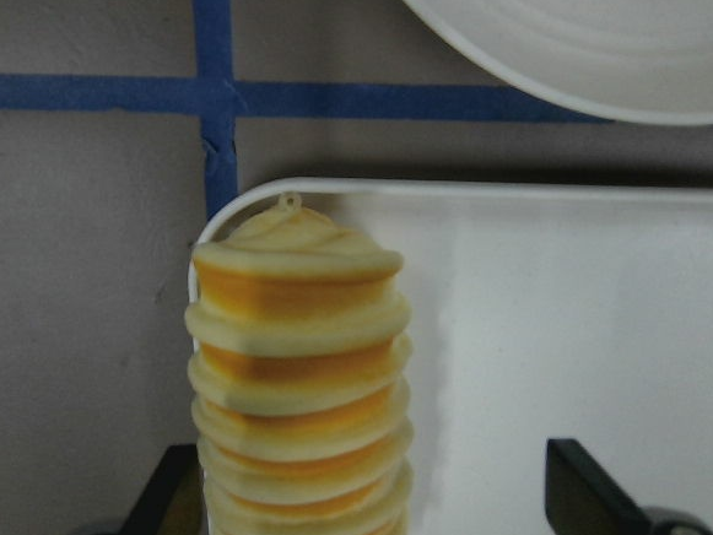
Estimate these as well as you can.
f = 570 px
sideways and up-down TCP shift to the plate at [603, 34] (cm; use signs: + is right and up): [6.0, 11.4]
